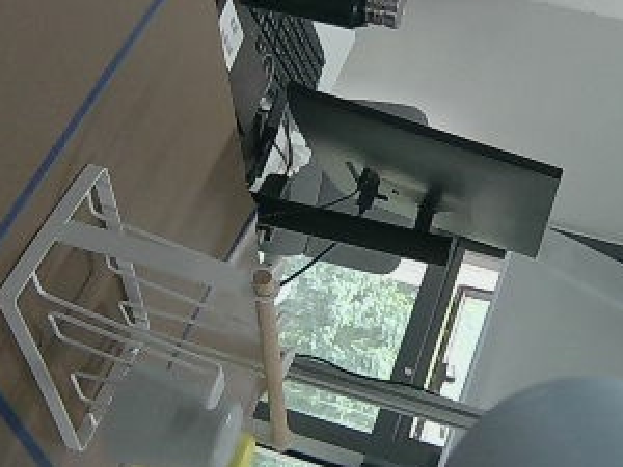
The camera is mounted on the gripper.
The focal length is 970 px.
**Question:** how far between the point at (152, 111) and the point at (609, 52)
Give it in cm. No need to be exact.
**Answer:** 183

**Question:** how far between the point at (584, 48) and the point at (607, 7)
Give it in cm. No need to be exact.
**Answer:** 13

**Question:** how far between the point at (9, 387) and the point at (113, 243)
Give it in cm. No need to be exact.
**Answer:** 13

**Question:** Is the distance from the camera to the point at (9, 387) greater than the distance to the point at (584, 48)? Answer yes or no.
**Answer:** No

